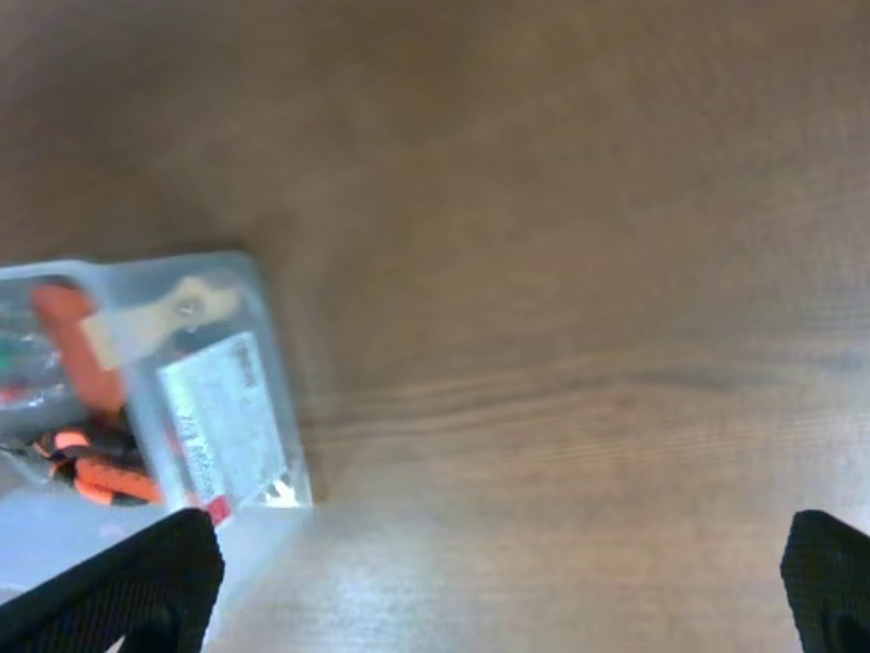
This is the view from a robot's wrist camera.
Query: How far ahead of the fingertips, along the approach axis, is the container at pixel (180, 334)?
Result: 16.9 cm.
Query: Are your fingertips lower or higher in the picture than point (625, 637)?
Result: Higher.
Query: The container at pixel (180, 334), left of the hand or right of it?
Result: Left.
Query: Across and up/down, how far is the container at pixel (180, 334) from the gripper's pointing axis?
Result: 14.7 cm to the left / 4.5 cm down.
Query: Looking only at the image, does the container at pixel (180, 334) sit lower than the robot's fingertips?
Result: No.
